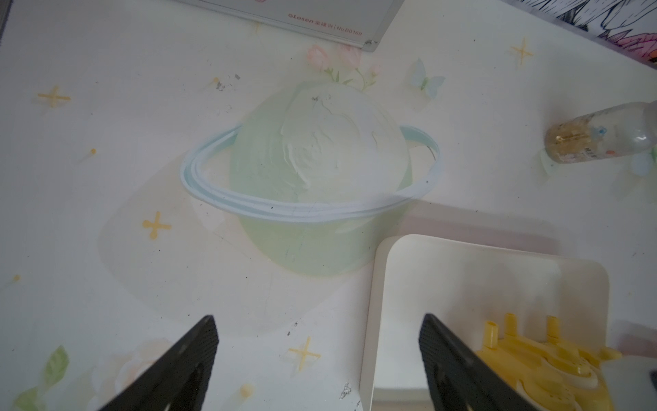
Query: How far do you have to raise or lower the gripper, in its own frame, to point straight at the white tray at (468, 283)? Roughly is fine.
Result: down 0.11 m
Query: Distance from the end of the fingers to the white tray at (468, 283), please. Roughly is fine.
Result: 0.25 m
